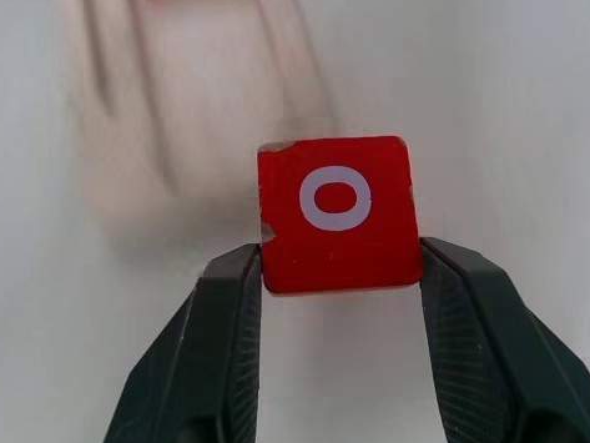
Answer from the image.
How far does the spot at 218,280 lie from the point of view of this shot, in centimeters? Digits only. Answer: 7.7
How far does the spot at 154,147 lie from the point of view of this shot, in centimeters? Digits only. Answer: 13.0
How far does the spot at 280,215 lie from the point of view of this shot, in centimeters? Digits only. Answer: 9.8
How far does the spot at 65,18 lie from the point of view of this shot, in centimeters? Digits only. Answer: 13.9
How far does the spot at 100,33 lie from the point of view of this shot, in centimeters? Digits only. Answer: 13.8
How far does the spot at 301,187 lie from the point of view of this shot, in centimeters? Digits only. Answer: 9.9
